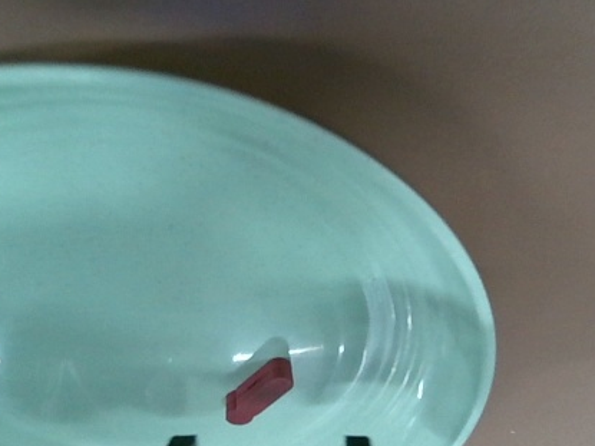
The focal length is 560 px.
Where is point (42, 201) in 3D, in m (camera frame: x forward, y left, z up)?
(0.130, 0.060, 0.005)

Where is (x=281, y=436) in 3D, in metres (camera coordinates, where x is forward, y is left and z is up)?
(0.191, 0.006, -0.075)

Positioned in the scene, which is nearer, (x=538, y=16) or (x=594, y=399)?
(x=538, y=16)

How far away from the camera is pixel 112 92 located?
102 millimetres

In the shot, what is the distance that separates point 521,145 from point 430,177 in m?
0.023

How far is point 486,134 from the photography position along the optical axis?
0.135m

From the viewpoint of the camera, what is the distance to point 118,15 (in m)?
0.112

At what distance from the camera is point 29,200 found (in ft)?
0.427

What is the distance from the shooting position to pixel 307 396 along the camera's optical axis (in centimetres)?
18.0

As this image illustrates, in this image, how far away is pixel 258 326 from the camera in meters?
0.161

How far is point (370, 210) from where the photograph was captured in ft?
0.423

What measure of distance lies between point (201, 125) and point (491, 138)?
0.070 meters

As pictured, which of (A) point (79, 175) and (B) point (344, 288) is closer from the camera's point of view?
(A) point (79, 175)

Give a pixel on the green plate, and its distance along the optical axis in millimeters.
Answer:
[12, 194], 128 millimeters

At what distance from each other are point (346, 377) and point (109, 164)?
0.324 feet

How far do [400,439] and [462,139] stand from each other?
100mm

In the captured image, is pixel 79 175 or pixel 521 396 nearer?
pixel 79 175

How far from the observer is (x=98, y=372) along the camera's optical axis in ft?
0.549
